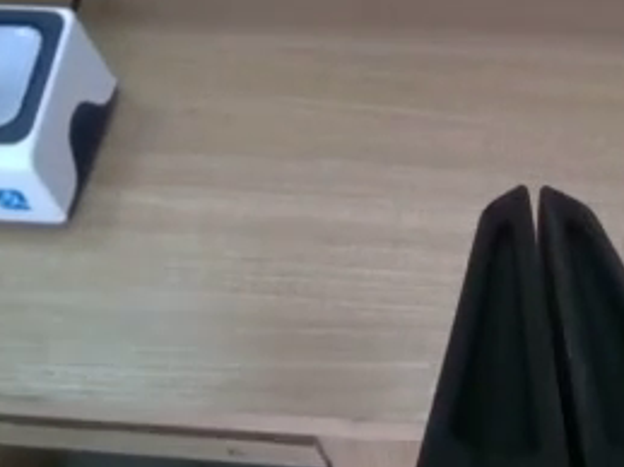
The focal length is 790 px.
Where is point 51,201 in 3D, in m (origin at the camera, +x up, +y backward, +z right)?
(0.017, -0.472, -0.140)

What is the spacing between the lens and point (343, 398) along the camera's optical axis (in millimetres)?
402

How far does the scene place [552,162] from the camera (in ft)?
1.515

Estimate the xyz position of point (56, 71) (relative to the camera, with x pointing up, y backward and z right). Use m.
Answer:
(0.091, -0.477, -0.138)

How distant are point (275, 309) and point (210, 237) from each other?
0.205 feet

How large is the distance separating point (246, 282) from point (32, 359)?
11.5cm

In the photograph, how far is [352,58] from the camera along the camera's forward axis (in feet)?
1.737

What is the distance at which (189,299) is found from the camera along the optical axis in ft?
1.463

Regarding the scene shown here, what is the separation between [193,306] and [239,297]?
2.5cm

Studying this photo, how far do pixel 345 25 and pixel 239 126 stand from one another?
0.355ft

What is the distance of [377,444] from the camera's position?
0.469 m

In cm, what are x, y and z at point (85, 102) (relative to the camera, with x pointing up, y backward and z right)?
(7.8, -50.3, -13.0)

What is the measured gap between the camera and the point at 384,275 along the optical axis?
436 millimetres

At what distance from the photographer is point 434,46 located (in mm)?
526

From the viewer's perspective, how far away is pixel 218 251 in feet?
1.509

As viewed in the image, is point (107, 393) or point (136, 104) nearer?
point (107, 393)

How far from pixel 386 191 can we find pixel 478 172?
2.22 inches

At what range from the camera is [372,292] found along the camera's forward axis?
17.00 inches
